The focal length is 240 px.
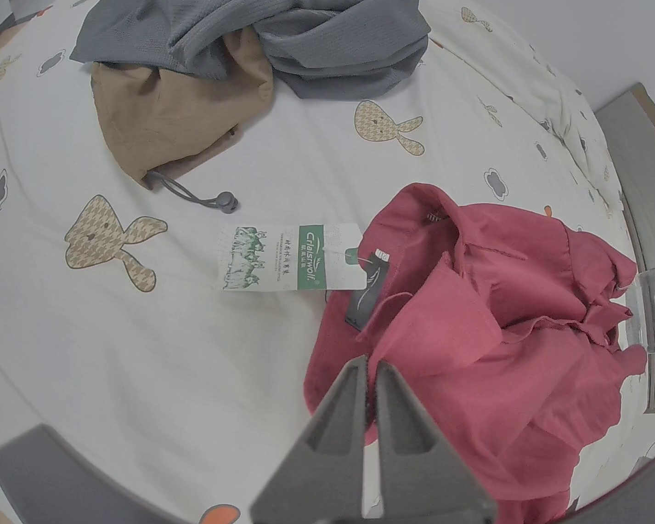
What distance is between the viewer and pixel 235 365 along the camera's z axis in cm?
13.7

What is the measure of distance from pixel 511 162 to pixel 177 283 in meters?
0.426

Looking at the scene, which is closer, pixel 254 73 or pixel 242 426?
pixel 242 426

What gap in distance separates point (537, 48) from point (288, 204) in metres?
1.203

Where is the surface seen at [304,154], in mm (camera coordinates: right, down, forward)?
(-20, -86, 182)

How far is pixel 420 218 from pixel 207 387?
0.581 feet

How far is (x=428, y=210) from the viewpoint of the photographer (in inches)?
6.19

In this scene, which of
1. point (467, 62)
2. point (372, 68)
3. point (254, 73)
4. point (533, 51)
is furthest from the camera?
point (533, 51)

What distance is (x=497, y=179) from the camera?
250mm

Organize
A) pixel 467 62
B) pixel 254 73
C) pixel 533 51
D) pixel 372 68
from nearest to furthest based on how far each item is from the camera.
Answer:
pixel 254 73 → pixel 372 68 → pixel 467 62 → pixel 533 51

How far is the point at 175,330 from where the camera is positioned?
0.133 m

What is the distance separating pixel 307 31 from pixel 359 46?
5.2cm

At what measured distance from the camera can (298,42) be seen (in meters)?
0.125

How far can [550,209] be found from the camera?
28.1 centimetres

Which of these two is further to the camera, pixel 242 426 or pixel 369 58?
pixel 369 58

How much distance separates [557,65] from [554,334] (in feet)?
4.066

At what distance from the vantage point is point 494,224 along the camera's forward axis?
17.0 centimetres

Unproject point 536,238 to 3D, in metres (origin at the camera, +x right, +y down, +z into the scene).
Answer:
(0.211, -0.019, 0.185)

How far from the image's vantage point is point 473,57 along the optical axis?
1.089ft

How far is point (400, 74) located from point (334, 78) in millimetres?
83

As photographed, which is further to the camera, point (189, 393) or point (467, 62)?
point (467, 62)

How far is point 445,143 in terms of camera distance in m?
0.232

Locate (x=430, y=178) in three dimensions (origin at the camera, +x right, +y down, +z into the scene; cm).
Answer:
(9.9, -8.1, 20.8)
